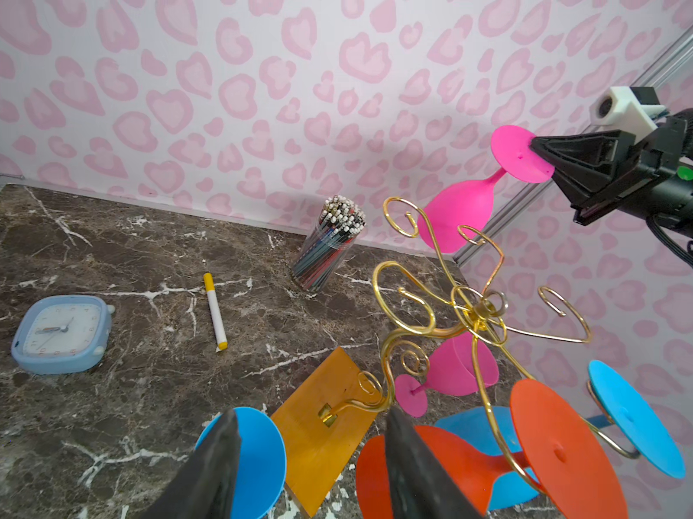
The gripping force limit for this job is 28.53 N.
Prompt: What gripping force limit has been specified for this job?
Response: 28.53 N

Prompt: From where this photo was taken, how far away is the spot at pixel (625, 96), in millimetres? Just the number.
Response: 367

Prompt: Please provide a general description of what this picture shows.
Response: The picture shows a dark marble-patterned surface with a gold-coloured rack of colourful stemmed glasses, a blue clock, a marker and a container of thin sticks, in front of heart-patterned walls, with a robotic arm at the upper right.

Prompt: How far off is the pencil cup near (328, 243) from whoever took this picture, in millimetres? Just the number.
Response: 530

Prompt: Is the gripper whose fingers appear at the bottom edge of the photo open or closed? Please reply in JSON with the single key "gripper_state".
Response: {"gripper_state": "open"}

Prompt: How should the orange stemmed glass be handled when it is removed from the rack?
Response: Gently, by the stem

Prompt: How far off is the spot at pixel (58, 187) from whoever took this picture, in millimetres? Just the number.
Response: 482

